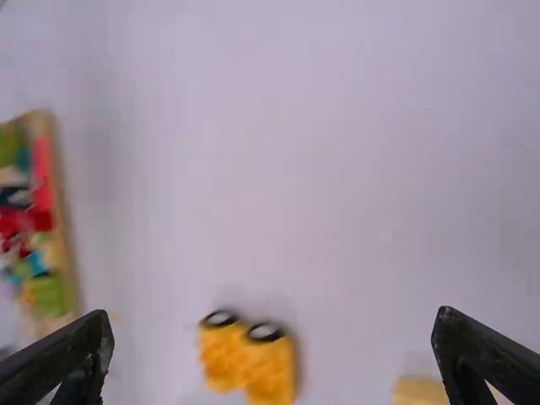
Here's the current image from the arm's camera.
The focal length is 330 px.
Shift the hand to face the tan block seen at (419, 391): how much over and up or down? Roughly is fine.
=> 9 cm to the right, 11 cm down
what's the forward distance to the tan block seen at (419, 391) from the fingertips along the gripper's axis
Roughly is fine.
=> 6 cm
